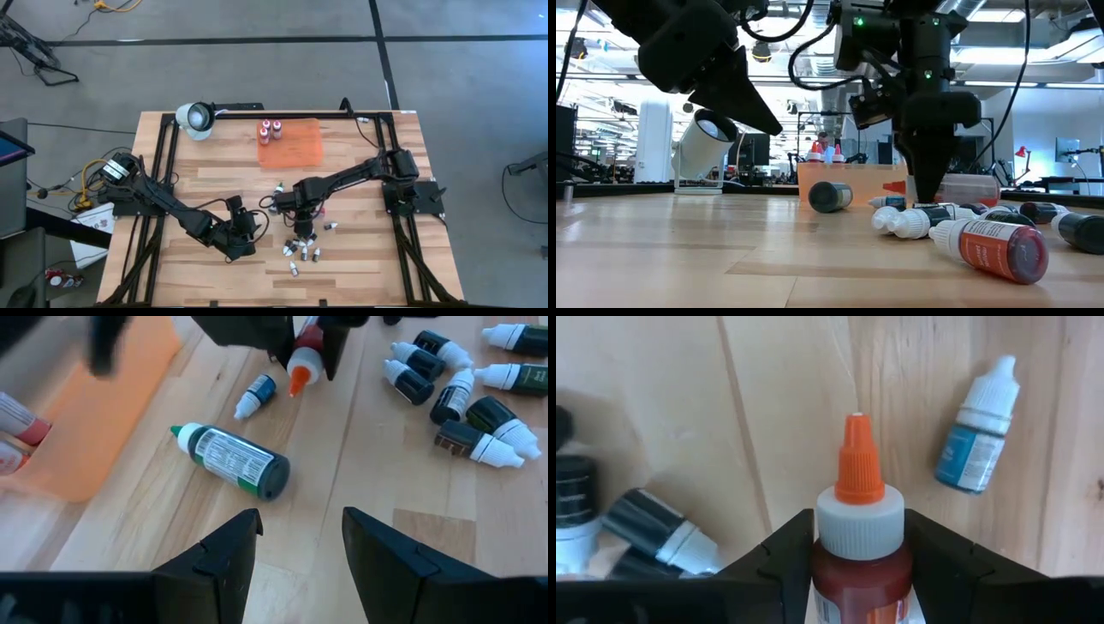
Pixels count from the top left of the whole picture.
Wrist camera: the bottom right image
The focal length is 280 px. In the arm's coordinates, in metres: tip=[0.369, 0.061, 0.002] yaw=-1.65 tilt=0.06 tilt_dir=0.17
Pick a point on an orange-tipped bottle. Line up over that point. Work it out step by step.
Orange-tipped bottle: pixel (861, 547)
Where the gripper would land: (857, 519)
Error right in the image ≈ -0.001 m
Error up in the image ≈ 0.006 m, ignoring height (the point only appears below the landing spot because of the viewpoint)
Image right, in the arm's axes = (cos(yaw), sin(yaw)) = (cos(-1.65), sin(-1.65)) = (-0.079, -0.997)
Image up, in the arm's axes = (-sin(yaw), cos(yaw)) = (0.997, -0.079)
Move = error right · image right + error up · image up = -0.001 · (-0.079, -0.997) + 0.006 · (0.997, -0.079) = (0.006, 0.001) m
Goal = tip + move = (0.369, 0.061) + (0.006, 0.001) = (0.375, 0.062) m
Length of the move = √(0.006² + 0.001²) = 0.006 m
Lined up to begin with (within 0.02 m)? 0.006 < 0.02, so yes
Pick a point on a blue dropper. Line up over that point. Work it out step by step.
Blue dropper: pixel (977, 445)
Where the gripper would land: (857, 519)
Error right in the image ≈ 0.041 m
Error up in the image ≈ 0.030 m
Image right, in the arm's axes = (cos(yaw), sin(yaw)) = (cos(-1.65), sin(-1.65)) = (-0.079, -0.997)
Image up, in the arm's axes = (-sin(yaw), cos(yaw)) = (0.997, -0.079)
Move = error right · image right + error up · image up = 0.041 · (-0.079, -0.997) + 0.030 · (0.997, -0.079) = (0.027, -0.043) m
Goal = tip + move = (0.369, 0.061) + (0.027, -0.043) = (0.396, 0.018) m
Length of the move = √(0.027² + (-0.043)²) = 0.051 m
Lined up to begin with (within 0.02 m)? 0.051 ≥ 0.02, so no
